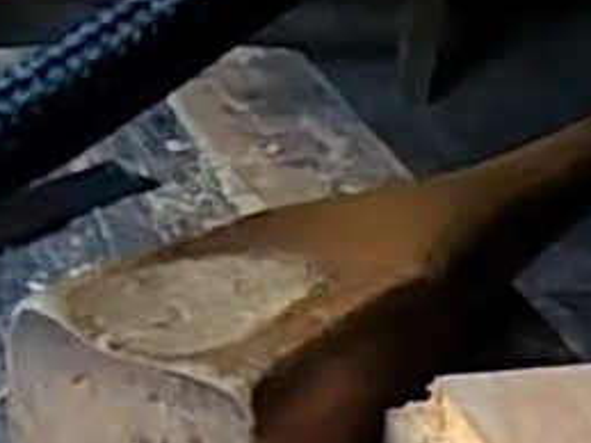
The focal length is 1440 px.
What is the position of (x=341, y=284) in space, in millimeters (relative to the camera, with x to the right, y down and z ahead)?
(10, 14, 325)

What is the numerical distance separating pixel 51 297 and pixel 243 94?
26.0 centimetres

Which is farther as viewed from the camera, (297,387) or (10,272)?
(10,272)

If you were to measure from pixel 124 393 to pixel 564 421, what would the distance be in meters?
0.09

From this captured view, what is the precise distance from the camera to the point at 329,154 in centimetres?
51.1

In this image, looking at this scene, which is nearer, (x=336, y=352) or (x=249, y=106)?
(x=336, y=352)

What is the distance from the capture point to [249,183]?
47.8cm

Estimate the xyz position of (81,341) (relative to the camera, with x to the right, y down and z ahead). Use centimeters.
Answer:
(-4.3, 2.4, 29.2)

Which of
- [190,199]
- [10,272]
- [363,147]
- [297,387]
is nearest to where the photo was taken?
[297,387]

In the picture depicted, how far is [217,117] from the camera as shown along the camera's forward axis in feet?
1.73

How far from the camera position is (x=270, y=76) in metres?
0.57

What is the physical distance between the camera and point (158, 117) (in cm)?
52.4

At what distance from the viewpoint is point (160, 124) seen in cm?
51.7

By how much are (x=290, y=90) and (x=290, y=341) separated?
0.27m

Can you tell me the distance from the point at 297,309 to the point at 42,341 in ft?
0.18

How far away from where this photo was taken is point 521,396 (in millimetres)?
311

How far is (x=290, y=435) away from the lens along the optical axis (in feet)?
0.94

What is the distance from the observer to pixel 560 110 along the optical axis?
84.72 inches

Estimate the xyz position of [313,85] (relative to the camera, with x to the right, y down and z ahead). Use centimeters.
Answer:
(0.7, -5.3, 56.6)

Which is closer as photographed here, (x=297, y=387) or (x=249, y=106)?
(x=297, y=387)

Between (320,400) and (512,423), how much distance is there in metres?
0.04

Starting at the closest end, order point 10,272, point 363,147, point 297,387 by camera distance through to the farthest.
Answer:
point 297,387 < point 10,272 < point 363,147
